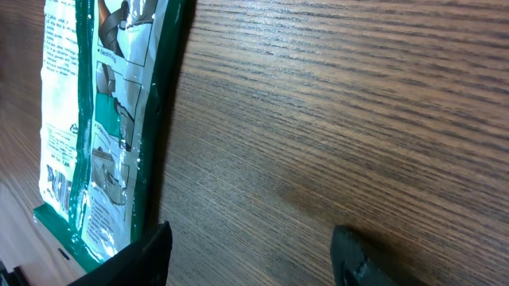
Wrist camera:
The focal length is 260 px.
### If the photo is trimmed a little at a time from the bottom, which of the black barcode at (60,183) or the pale green plastic packet at (108,56) gets cut off first?
the black barcode

### Within the frame, could more equal-width items be lined up side by side to the right of the black barcode at (60,183) than to its left?
yes

### Switching sharp focus from the black barcode at (60,183) to the pale green plastic packet at (108,56), should the focus distance move farther or nearer?
nearer

